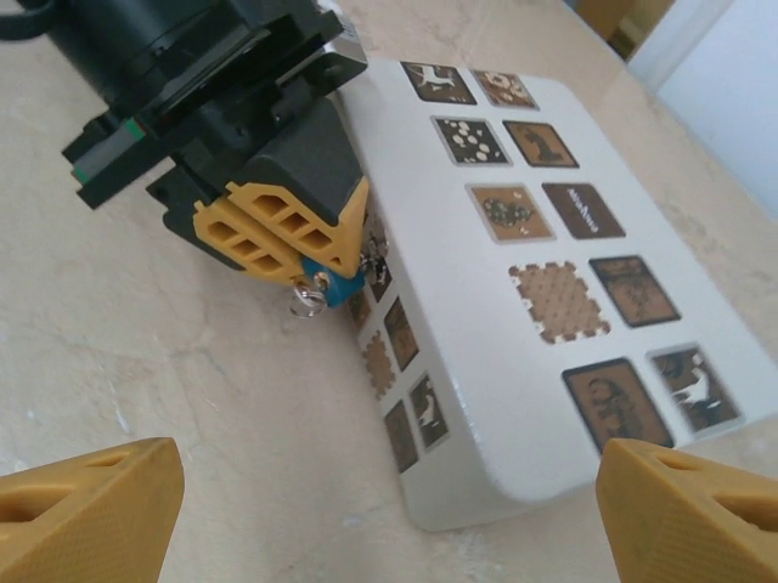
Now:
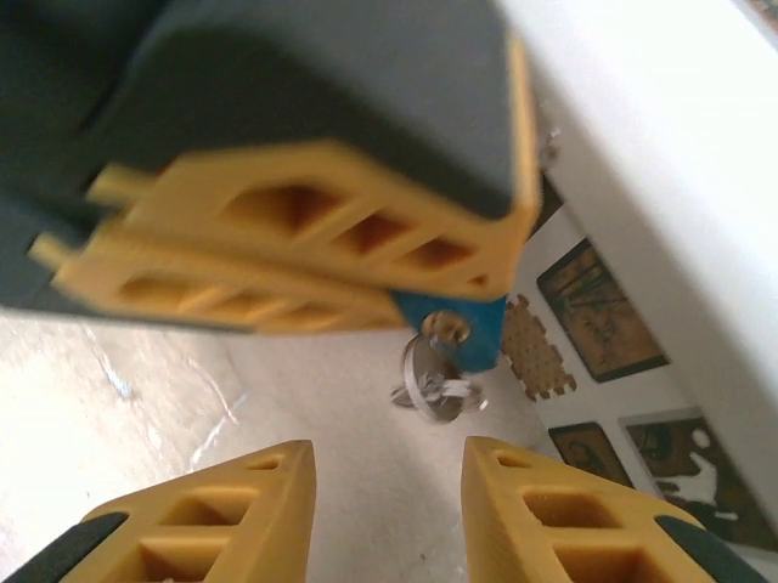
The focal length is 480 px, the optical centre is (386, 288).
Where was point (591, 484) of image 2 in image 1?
on the gripper
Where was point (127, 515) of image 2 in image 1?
on the gripper
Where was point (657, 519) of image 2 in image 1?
on the gripper
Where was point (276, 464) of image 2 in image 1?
on the gripper
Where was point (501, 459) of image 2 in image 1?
on the gripper
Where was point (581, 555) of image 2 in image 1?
on the gripper
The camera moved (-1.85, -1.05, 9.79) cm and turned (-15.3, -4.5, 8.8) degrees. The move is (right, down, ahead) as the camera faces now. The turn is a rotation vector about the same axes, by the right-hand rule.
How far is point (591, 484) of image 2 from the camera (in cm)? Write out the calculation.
Same point in image 1: it moves with the camera, so can't triangulate
Depth by eye: about 7.3 cm
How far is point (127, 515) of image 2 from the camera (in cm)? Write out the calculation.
Same point in image 1: it moves with the camera, so can't triangulate
Depth by eye: about 6.5 cm
